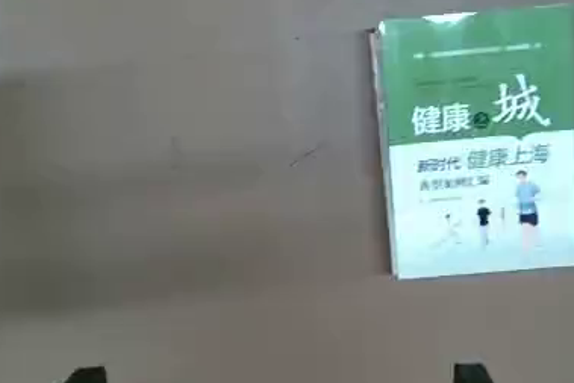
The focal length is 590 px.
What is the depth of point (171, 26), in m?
0.56
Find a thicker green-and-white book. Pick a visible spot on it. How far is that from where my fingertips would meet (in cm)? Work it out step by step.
Where the fingertips would meet: at (286, 368), depth ≈ 15.6 cm
Thicker green-and-white book: at (479, 140), depth ≈ 53.4 cm
Ahead = object depth − fingertip depth = 53.4 − 15.6 = 37.8 cm
Right of the fingertips ≈ 15.5 cm
Down from the fingertips ≈ -7.6 cm
Total distance = √(ahead² + right² + down²) = √(37.8² + 15.5² + (-7.6)²) = 41.6 cm
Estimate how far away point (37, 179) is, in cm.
57.8
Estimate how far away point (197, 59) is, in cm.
56.5
